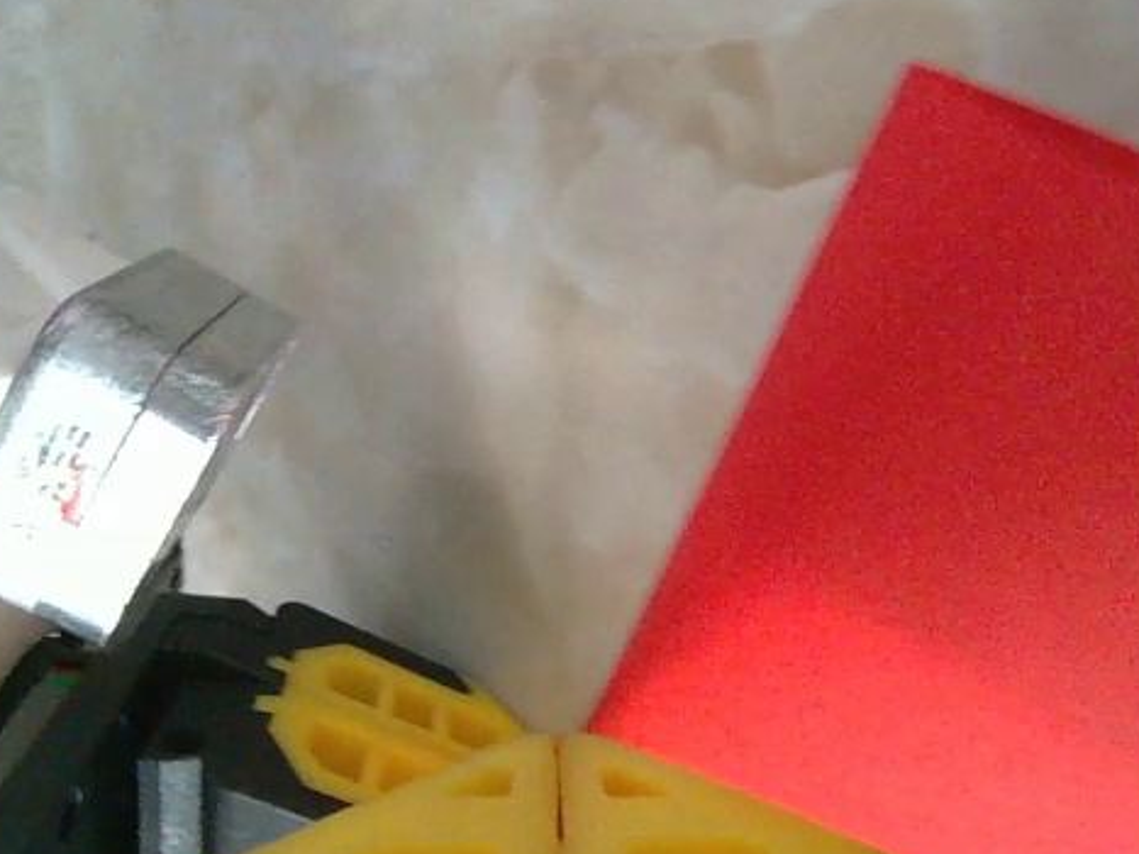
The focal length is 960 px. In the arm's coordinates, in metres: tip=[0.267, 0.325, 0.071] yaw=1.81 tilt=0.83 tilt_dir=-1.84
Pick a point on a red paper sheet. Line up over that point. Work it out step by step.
Red paper sheet: pixel (991, 606)
Spot straight below the gripper: (847, 643)
Error right in the image ≈ 0.020 m
Error up in the image ≈ 0.009 m
Image right, in the arm's axes = (cos(yaw), sin(yaw)) = (cos(1.81), sin(1.81)) = (-0.237, 0.972)
Image up, in the arm's axes = (-sin(yaw), cos(yaw)) = (-0.972, -0.237)
Move = error right × image right + error up × image up = 0.020 × (-0.237, 0.972) + 0.009 × (-0.972, -0.237) = (-0.013, 0.017) m
New position = tip + move = (0.267, 0.325) + (-0.013, 0.017) = (0.254, 0.342) m
Distance to move = √((-0.013)² + 0.017²) = 0.021 m
Lined up before the move (within 0.02 m)? 0.021 ≥ 0.02, so no
